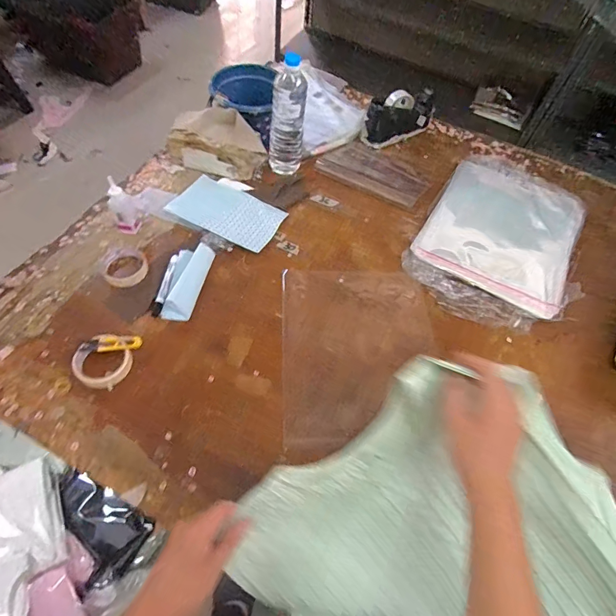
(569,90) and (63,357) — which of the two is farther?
(569,90)

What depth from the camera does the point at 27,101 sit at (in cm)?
198.2

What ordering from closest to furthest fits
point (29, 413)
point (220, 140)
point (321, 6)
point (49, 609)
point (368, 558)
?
point (368, 558), point (29, 413), point (220, 140), point (49, 609), point (321, 6)

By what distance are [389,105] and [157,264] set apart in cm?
70.6

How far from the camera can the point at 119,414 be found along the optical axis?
64.5 cm

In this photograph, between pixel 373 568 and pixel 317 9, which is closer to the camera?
pixel 373 568

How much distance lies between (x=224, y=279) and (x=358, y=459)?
0.486m

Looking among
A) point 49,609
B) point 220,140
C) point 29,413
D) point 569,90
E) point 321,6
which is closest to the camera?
point 29,413

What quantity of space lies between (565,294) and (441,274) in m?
0.254

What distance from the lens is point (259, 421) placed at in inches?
26.39

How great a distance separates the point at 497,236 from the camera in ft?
2.952

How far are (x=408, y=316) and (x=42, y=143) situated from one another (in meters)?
2.095

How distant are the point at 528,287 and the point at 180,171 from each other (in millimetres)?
838

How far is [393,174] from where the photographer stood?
1.052 meters

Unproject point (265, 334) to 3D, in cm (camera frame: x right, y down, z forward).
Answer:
(-8.1, 5.1, 75.8)

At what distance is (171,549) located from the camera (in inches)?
15.89

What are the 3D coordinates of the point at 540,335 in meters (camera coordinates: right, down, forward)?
(0.471, 0.056, 0.802)

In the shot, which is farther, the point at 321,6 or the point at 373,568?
the point at 321,6

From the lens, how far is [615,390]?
0.768 m

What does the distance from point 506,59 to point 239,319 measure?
2209 mm

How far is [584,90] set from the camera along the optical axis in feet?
6.084

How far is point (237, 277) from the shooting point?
82.0cm

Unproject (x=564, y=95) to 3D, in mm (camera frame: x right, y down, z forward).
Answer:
(1214, -1004, 1876)
